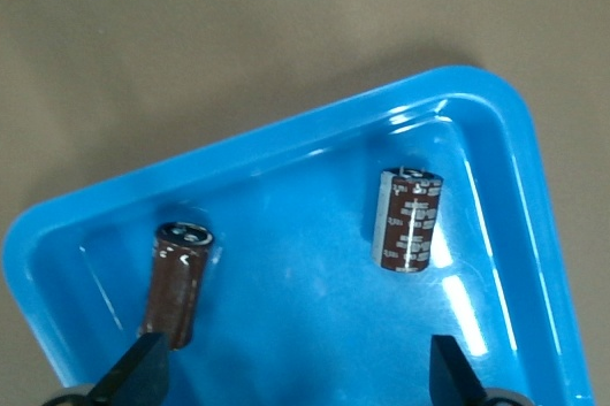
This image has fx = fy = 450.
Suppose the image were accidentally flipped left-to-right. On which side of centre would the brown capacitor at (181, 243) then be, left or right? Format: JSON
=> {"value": "right"}
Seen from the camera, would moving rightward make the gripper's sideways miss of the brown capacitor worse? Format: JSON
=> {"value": "yes"}
